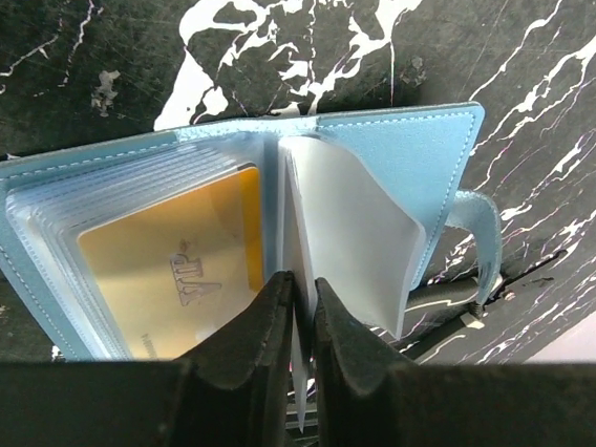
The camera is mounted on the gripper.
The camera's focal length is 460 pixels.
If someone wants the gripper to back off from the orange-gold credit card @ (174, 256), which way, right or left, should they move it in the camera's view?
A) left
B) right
B
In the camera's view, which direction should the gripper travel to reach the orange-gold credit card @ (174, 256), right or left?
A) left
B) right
A
